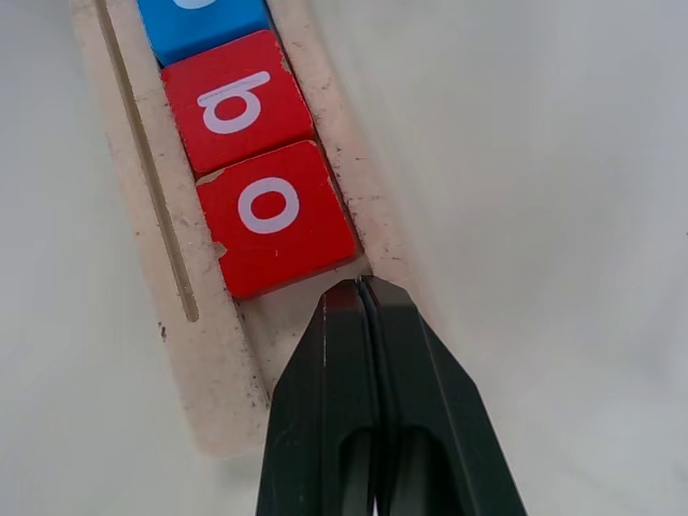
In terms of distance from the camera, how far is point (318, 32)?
120 mm

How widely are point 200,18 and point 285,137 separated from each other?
1.60 inches

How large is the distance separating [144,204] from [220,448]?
6.3cm

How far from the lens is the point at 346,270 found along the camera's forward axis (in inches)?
4.04

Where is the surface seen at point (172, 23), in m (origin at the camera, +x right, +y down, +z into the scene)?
(-0.043, -0.061, 0.109)

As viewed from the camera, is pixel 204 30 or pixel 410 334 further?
pixel 204 30

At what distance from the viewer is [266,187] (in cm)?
10.0

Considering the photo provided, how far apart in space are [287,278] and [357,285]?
0.052ft

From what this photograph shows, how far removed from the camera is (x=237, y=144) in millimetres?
104

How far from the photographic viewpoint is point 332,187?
10.0cm

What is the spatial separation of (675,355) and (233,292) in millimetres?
116

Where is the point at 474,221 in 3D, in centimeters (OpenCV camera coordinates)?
(3.8, -1.0, 11.8)

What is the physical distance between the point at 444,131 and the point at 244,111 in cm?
5.7

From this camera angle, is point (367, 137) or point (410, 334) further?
point (367, 137)

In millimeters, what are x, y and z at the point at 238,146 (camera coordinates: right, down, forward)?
(-24, -27, 104)

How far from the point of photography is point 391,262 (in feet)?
0.338

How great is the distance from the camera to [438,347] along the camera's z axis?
7.0cm

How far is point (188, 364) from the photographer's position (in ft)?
0.320

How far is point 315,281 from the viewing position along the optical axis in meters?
0.103

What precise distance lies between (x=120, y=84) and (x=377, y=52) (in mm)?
74
